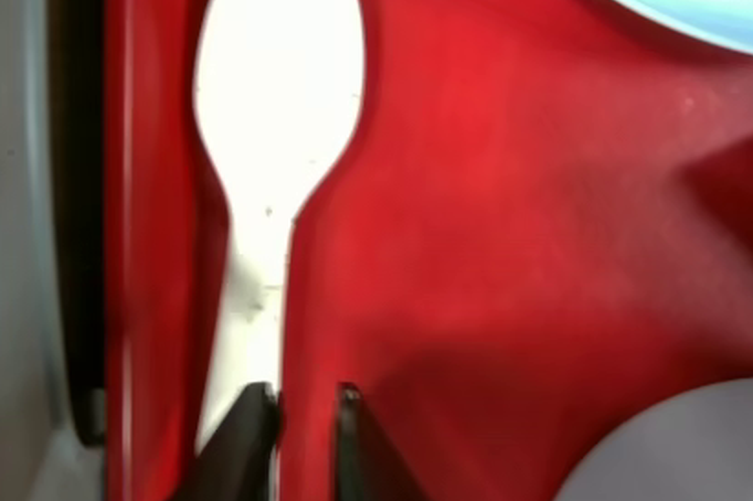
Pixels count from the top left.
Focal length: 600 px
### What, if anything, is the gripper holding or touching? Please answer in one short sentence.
The gripper does not appear to be firmly holding anything, as its jaws are open, with one of them overlapping the handle of a white utensil in the view.

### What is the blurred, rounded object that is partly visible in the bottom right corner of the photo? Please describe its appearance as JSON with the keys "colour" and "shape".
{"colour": "grey", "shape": "rounded"}

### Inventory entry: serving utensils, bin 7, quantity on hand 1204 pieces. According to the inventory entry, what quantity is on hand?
1204 pieces

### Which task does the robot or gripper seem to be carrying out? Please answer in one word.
Grasping

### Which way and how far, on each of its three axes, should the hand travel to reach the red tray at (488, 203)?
1.6 inches right, 0.6 inches up and 1.8 inches forward, relative to the hand.

